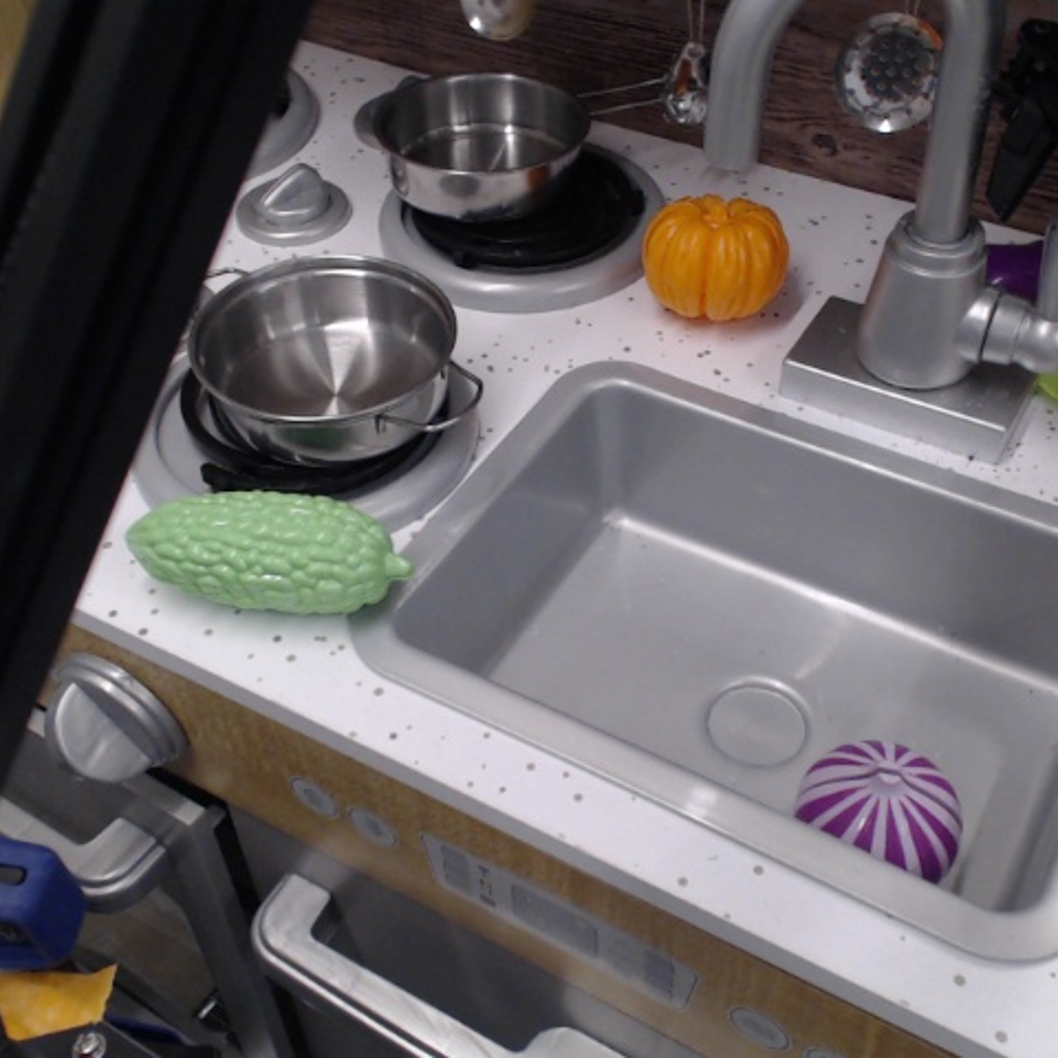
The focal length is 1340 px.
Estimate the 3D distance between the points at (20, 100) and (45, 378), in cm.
3.2
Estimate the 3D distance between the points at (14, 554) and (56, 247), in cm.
4.1
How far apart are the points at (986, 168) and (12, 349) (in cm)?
38.3
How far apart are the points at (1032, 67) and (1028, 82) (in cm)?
0.6
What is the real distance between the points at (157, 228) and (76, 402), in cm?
2.3
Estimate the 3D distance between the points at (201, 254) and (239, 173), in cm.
1.1
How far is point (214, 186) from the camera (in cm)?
15.8
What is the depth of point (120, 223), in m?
0.15
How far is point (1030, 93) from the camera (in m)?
0.44
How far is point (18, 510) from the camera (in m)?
0.16
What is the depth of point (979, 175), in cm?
46.6
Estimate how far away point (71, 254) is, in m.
0.15
